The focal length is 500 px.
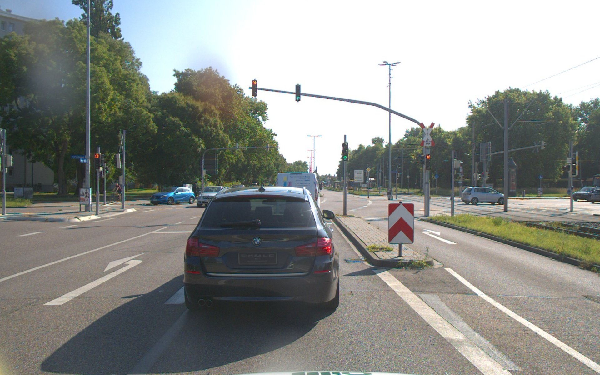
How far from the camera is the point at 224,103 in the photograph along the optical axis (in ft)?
209

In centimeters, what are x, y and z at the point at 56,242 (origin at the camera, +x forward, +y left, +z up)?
(1419, 699, -156)

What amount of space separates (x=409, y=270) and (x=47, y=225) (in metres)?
16.8

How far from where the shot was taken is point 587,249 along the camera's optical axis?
37.7ft

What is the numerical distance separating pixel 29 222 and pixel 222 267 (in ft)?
69.3

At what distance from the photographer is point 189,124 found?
67.1m

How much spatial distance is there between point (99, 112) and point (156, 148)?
429 inches

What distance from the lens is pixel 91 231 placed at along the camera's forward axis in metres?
17.8

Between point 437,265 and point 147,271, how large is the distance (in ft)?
17.4

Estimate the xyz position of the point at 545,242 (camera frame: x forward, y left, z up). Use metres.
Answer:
(13.00, -6.21, -1.43)

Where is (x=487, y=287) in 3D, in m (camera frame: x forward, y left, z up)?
(7.80, -2.82, -1.51)

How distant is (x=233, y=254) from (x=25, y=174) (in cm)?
7502

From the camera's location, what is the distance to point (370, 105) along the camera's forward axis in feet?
88.3

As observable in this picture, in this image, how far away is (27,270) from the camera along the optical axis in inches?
368

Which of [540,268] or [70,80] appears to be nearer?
[540,268]

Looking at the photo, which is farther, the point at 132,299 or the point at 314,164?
the point at 314,164

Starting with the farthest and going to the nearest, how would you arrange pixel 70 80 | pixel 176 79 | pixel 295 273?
pixel 176 79 > pixel 70 80 > pixel 295 273

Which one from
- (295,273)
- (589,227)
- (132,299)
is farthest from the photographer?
(589,227)

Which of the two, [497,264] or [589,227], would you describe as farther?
[589,227]

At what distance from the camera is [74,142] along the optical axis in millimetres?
54716

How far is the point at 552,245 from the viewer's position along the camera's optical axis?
1215 centimetres

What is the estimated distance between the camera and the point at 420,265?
9.33 metres

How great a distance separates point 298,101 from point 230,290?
72.3ft
